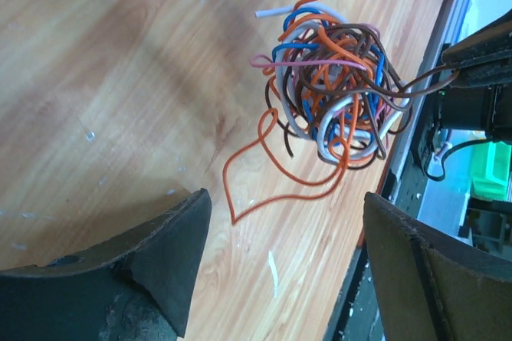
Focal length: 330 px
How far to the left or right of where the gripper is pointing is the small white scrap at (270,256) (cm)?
left: 1.0
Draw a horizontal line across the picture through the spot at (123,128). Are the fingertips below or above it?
below
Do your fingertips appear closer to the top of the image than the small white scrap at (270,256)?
yes
